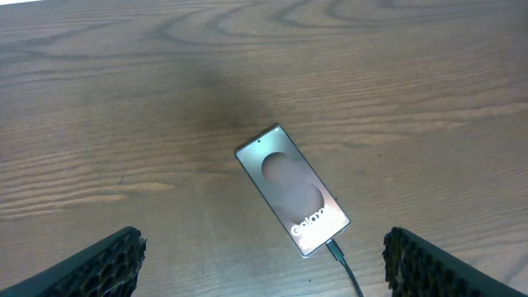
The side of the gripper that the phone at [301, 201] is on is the right.
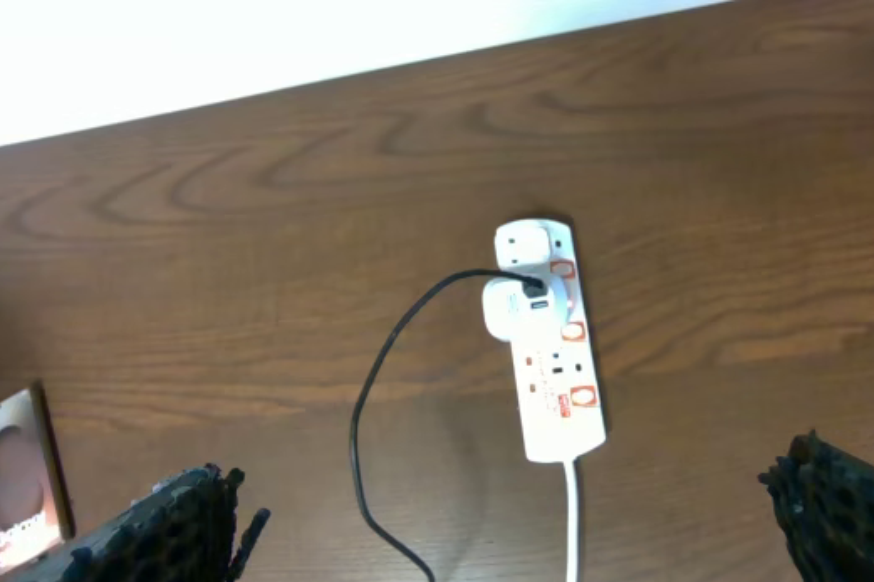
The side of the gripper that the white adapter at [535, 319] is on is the right.
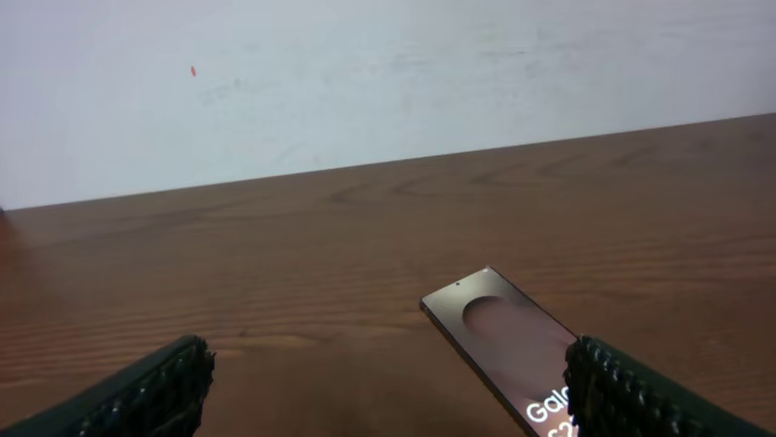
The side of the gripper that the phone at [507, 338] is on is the right.
